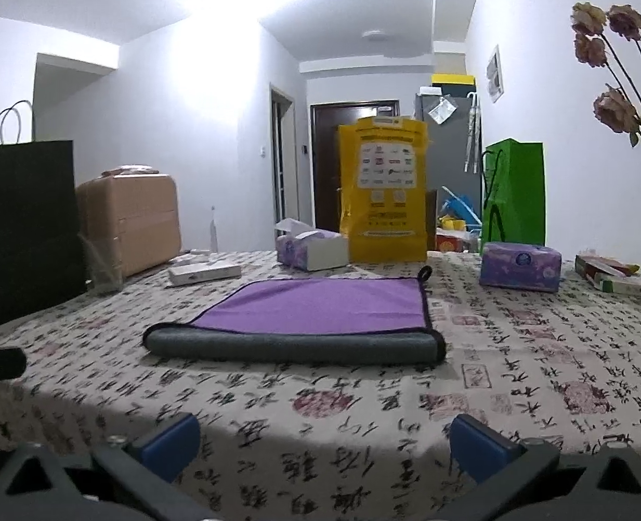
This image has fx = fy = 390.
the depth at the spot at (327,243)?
2.5 ft.

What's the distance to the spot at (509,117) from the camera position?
6.7 ft.

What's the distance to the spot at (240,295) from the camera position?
1.9 ft.

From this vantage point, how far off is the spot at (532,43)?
4.6 ft.

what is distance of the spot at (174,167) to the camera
10.5 ft.

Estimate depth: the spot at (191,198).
10.6 ft.

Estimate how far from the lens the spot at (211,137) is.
10.2 ft.

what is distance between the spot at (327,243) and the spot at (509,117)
6.3 ft.

